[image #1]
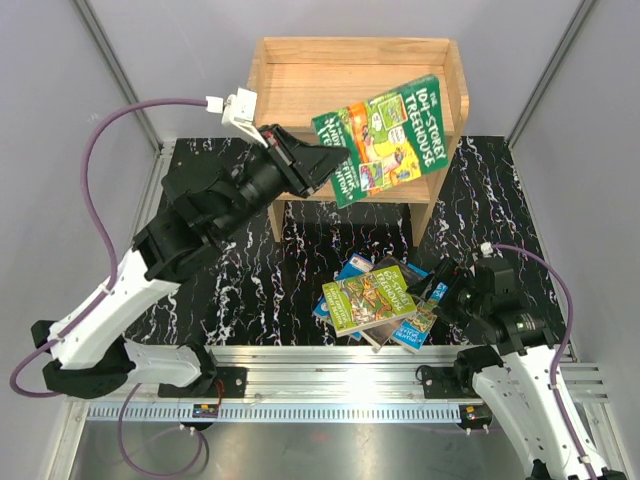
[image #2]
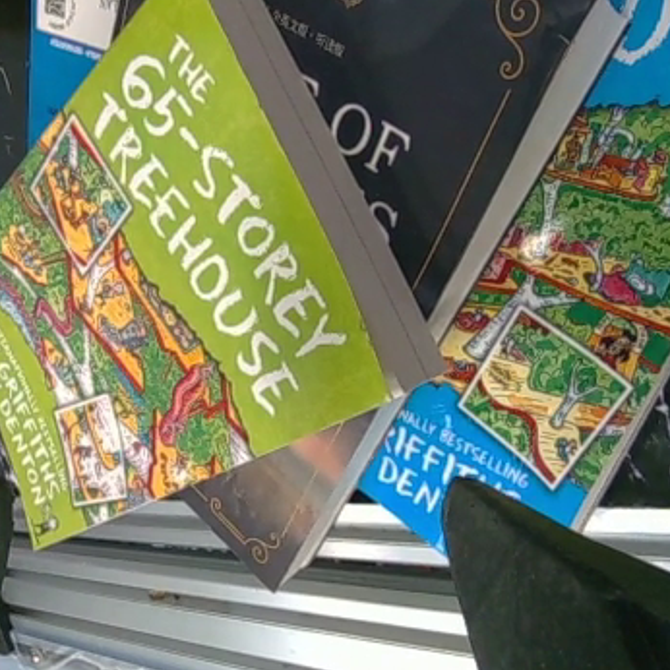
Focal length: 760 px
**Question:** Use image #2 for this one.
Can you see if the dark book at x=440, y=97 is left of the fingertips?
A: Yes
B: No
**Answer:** B

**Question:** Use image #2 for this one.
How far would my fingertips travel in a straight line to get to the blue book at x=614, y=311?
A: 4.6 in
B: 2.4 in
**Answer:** A

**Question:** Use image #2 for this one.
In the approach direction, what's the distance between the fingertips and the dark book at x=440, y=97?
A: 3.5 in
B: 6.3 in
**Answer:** A

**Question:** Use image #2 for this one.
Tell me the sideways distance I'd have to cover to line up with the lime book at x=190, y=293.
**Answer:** 0.4 in left

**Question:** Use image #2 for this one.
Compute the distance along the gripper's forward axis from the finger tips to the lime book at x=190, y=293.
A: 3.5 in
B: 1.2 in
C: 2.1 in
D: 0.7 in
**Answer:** A

